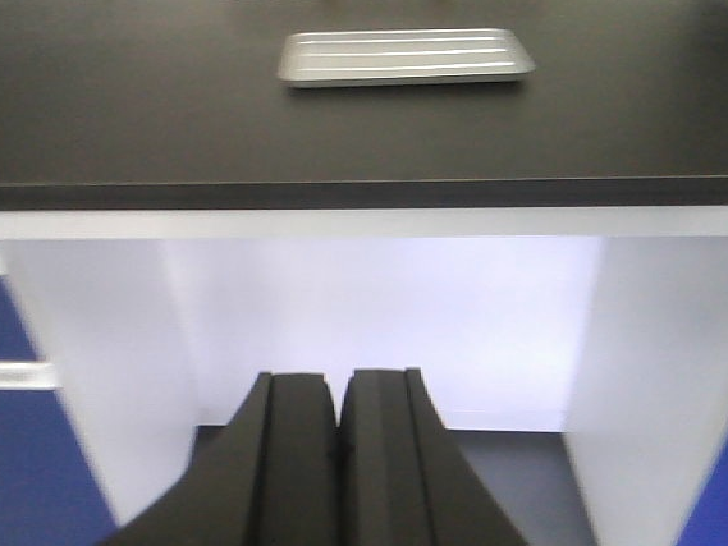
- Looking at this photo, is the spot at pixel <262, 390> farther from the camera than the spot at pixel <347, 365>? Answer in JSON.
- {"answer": false}
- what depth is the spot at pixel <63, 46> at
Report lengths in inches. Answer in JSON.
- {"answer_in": 27.2}
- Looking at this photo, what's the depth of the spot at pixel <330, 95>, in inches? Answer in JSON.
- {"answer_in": 22.5}
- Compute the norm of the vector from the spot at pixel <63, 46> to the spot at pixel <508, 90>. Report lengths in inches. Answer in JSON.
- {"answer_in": 19.3}
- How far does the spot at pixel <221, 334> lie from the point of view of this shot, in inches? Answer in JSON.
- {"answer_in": 42.3}
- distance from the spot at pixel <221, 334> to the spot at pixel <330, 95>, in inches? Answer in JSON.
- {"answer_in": 23.9}
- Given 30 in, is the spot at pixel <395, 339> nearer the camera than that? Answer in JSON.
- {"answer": false}
